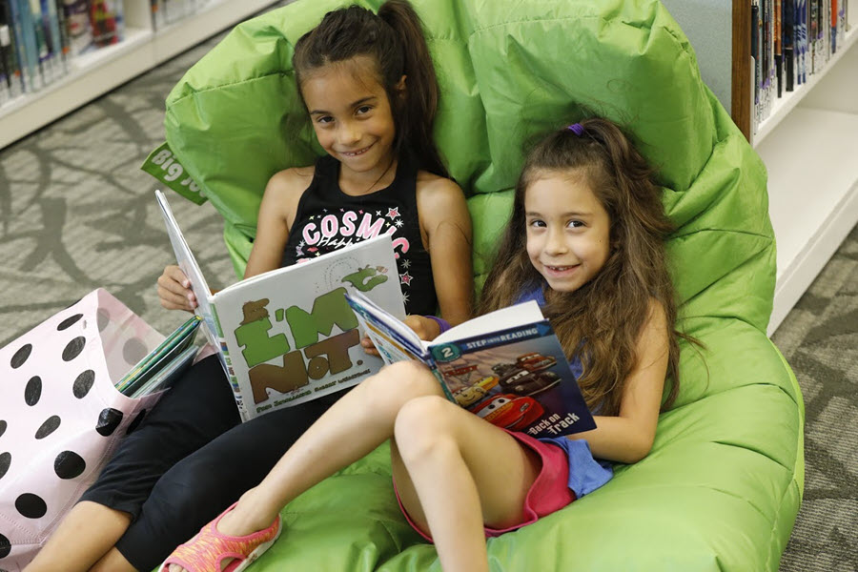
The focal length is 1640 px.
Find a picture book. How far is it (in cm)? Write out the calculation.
Location: (293, 322)
Edge pixels: (205, 332), (403, 309)
Size in pixels = sqrt((403 - 205)^2 + (332 - 309)^2) = 199 px
Real size ≈ 26.0 cm
Distance from the camera = focal length * real size / size in pixels = 1640 * 26.0 / 199 = 214.3 cm
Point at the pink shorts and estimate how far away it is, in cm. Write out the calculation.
Location: (539, 492)
Edge pixels: (418, 532), (567, 471)
Size in pixels = sqrt((567 - 418)^2 + (532 - 471)^2) = 161 px
Real size ≈ 19.6 cm
Distance from the camera = focal length * real size / size in pixels = 1640 * 19.6 / 161 = 199.7 cm
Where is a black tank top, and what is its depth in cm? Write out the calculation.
Location: (365, 222)
Edge pixels: (304, 192), (430, 264)
Size in pixels = sqrt((430 - 304)^2 + (264 - 192)^2) = 145 px
Real size ≈ 20.6 cm
Distance from the camera = focal length * real size / size in pixels = 1640 * 20.6 / 145 = 233.0 cm
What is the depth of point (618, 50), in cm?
208.1
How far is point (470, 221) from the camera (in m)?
2.333
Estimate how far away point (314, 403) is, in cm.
222.7
